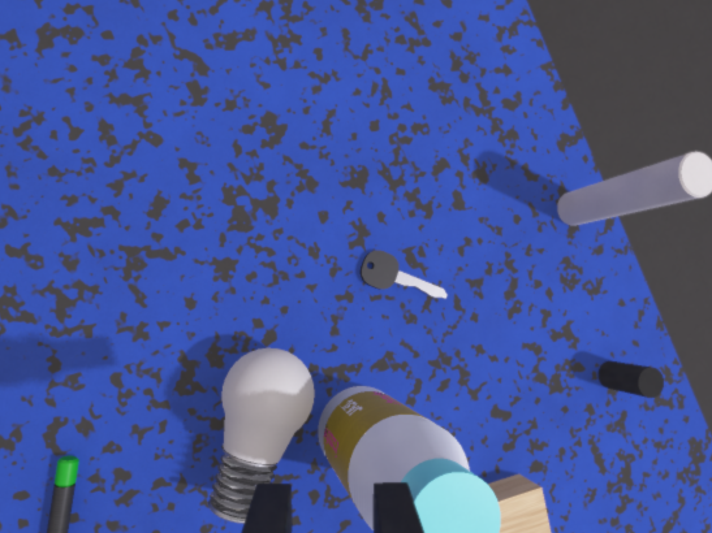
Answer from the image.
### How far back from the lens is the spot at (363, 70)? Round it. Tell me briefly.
It's about 26 cm away.

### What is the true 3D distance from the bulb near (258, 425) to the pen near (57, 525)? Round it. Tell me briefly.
Just about 10 cm.

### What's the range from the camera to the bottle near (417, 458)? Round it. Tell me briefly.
It's roughly 16 cm from the lens.

